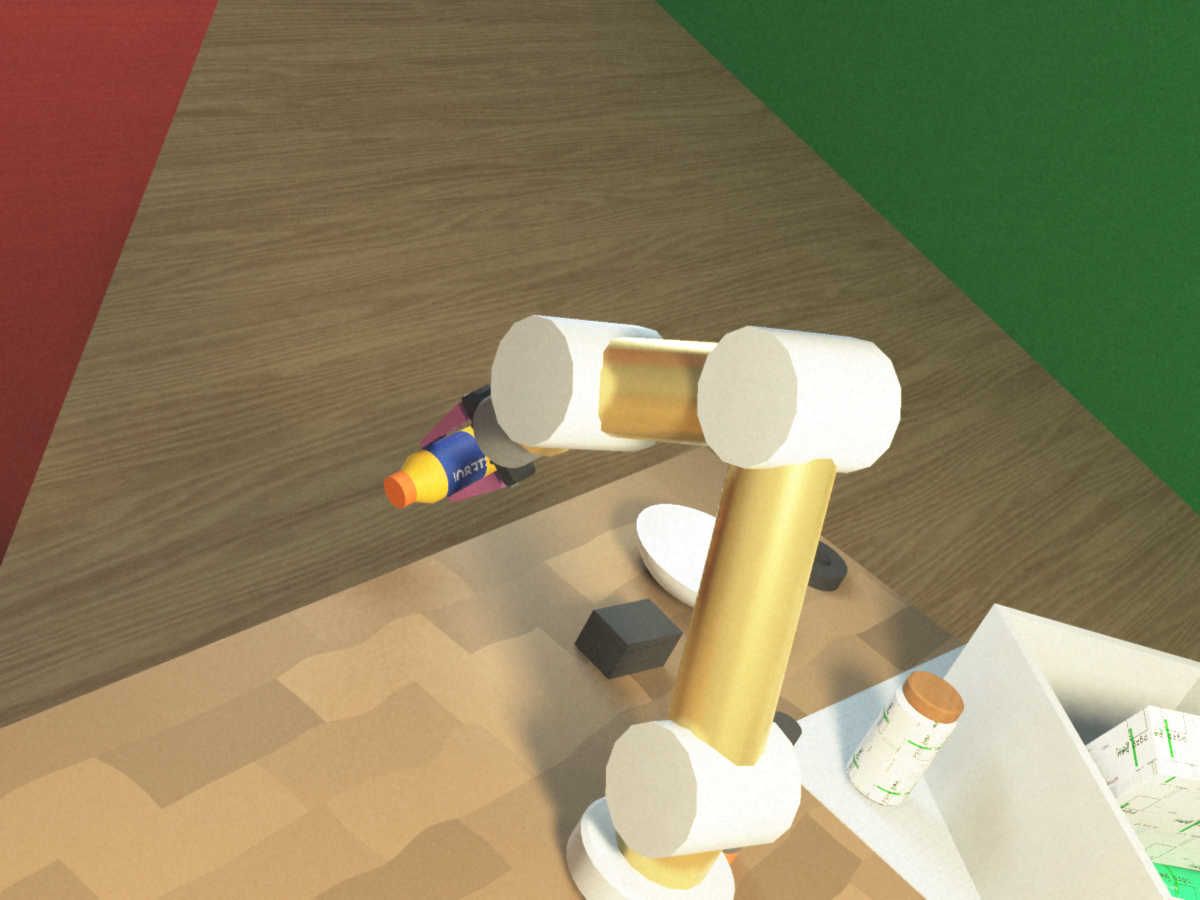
distance between the block at (628, 638) and the jar at (905, 738) (m) ... 0.26
distance between the bottle at (438, 470) and the spot at (1122, 218) (m) ... 3.93
distance between the spot at (511, 449) and the spot at (793, 803) (m) ... 0.37
